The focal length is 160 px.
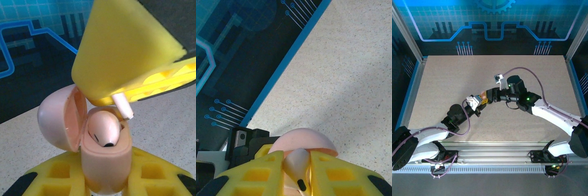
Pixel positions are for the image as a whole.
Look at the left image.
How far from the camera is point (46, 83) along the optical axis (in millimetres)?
621

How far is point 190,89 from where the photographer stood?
558 mm

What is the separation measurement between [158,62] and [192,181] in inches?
1.73

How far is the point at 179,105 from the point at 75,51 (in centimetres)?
45.5

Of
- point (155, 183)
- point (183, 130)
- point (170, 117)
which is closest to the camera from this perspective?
point (155, 183)

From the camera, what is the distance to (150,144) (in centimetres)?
35.7

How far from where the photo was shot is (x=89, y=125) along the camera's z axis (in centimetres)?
6.3

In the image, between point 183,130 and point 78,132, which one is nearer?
point 78,132

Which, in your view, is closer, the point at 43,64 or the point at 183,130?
the point at 183,130

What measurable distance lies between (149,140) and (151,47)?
361 millimetres

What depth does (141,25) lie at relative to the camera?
0.043 metres

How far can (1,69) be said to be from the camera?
508mm

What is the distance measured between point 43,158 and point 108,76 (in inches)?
14.68

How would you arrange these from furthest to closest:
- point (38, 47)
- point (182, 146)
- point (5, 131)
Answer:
1. point (38, 47)
2. point (5, 131)
3. point (182, 146)

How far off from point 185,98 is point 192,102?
29 mm

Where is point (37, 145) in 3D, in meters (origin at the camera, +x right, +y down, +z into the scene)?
(-0.155, 0.122, 0.415)

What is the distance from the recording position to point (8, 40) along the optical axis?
19.77 inches

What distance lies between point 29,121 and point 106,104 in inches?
20.20

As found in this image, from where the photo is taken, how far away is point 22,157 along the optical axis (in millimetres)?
383

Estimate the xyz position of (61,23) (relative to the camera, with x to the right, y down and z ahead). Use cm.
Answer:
(-13.9, -28.3, 60.9)

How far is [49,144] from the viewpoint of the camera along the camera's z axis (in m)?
0.412

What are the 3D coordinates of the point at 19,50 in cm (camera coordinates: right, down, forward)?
(-26.0, -15.7, 53.0)

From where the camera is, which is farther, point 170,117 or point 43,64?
point 43,64
